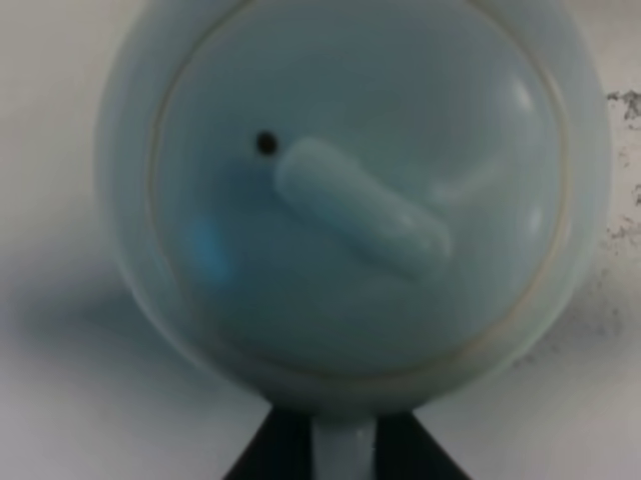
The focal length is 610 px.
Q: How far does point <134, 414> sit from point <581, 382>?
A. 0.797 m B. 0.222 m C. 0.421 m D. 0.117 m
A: D
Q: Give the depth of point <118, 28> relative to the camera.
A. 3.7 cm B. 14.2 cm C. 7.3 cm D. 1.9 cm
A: B
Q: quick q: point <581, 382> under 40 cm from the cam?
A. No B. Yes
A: B
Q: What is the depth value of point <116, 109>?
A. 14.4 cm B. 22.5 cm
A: A
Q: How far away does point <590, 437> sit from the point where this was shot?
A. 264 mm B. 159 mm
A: B
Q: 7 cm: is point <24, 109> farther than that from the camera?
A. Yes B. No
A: A
